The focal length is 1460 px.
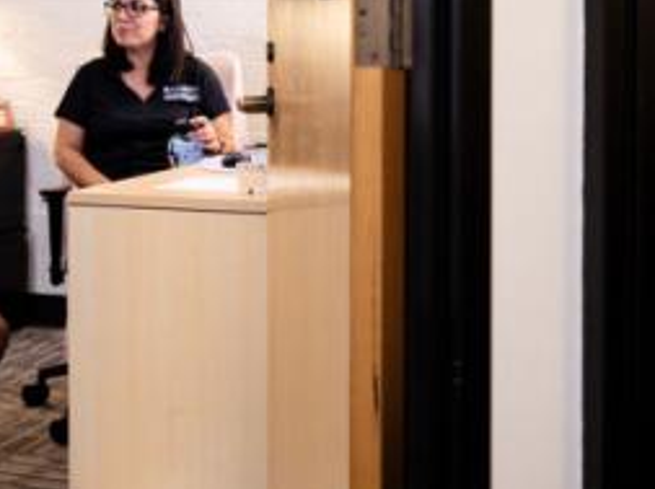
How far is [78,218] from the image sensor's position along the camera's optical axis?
10.1ft

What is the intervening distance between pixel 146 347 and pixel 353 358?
4.12ft

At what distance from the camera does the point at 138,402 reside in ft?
10.2

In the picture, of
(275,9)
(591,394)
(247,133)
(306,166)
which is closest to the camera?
(591,394)

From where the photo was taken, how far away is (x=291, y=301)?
7.94ft

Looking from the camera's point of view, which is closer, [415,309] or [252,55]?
[415,309]

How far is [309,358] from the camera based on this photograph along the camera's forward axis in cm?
225

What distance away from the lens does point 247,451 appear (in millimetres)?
3057

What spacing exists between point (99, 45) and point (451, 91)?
383 cm

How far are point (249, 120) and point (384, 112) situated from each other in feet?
10.4

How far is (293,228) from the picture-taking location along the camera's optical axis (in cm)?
239

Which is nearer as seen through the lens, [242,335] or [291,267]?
[291,267]

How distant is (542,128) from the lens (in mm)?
1743

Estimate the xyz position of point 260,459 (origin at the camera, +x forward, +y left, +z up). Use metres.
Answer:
(3.05, 0.14, -0.44)

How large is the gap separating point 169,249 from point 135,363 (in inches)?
9.9

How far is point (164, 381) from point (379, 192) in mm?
1416

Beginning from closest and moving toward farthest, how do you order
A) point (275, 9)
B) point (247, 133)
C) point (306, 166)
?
point (306, 166) < point (275, 9) < point (247, 133)

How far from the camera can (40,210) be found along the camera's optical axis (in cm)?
557

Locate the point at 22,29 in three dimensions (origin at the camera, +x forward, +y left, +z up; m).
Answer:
(5.46, 1.12, 0.79)

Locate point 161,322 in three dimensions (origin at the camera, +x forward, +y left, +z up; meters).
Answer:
(3.06, 0.34, -0.16)

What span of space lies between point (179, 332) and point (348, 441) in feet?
3.88

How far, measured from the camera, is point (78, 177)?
13.9 ft

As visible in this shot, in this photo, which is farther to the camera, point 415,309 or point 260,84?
point 260,84
